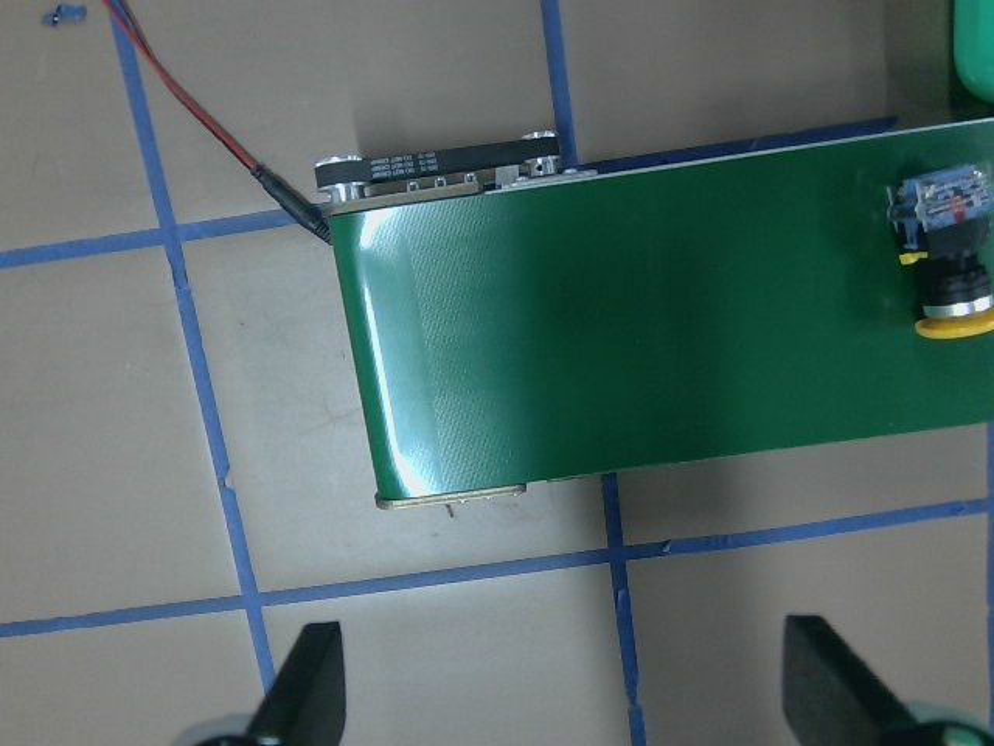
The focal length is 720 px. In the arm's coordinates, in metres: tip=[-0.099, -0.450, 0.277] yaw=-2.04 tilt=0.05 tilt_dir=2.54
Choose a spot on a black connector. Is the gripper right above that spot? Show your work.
Black connector: at (291, 201)
Spot straight below the gripper: (530, 419)
Offset right in the picture ≈ -0.134 m
Offset up in the picture ≈ 0.118 m
Picture right, in the arm's axes = (cos(yaw), sin(yaw)) = (cos(-2.04), sin(-2.04)) = (-0.452, -0.892)
Picture up, in the arm's axes = (-sin(yaw), cos(yaw)) = (0.892, -0.452)
Move = offset right · picture right + offset up · picture up = -0.134 · (-0.452, -0.892) + 0.118 · (0.892, -0.452) = (0.166, 0.066) m
New position = tip + move = (-0.099, -0.450) + (0.166, 0.066) = (0.067, -0.384) m
Length of the move = √(0.166² + 0.066²) = 0.179 m
Lined up (within 0.02 m)? 0.179 ≥ 0.02, so no
